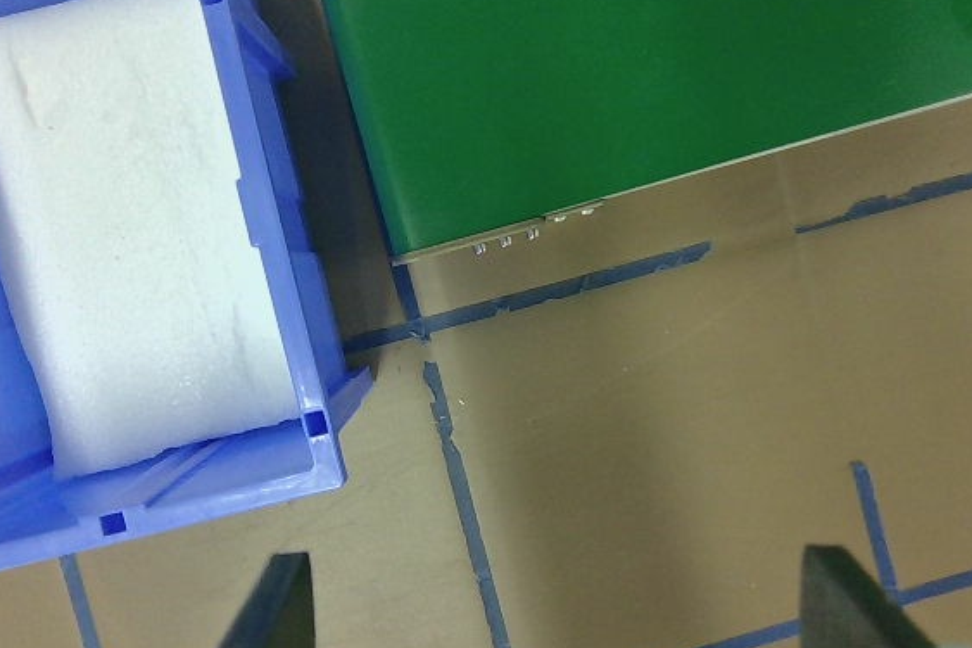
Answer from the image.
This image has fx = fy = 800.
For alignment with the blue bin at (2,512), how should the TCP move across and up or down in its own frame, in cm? It's 25.6 centimetres to the left and 8.3 centimetres down.
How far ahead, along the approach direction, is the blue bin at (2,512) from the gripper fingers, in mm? Approximately 232 millimetres.
